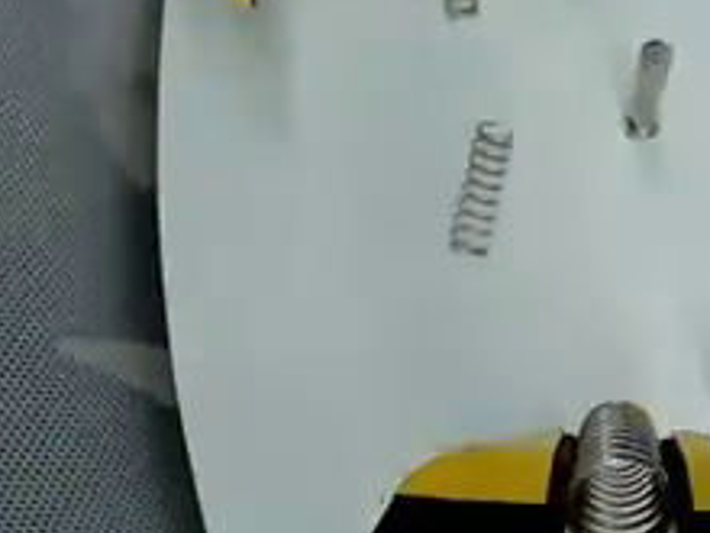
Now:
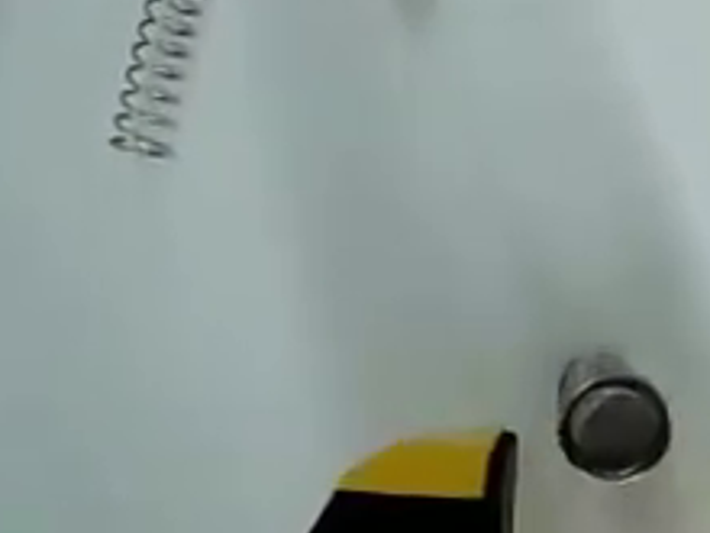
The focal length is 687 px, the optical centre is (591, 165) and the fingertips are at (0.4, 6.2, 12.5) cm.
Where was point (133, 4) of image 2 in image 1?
[449, 150]
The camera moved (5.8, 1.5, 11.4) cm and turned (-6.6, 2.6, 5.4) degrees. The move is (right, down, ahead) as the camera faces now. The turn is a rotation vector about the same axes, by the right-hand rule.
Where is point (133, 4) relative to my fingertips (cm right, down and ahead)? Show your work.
Same point in image 1: (449, 150)
Lens distortion: too large to triangulate
Depth ≈ 16.1 cm
Right of the camera ≈ -13.1 cm
Down from the camera ≈ -4.6 cm
Offset = (right, down, depth) − fingertips = (-13.1, -4.6, 16.1) − (0.4, 6.2, 12.5) = (-13.5, -10.8, 3.6) cm
Between the fingers? no
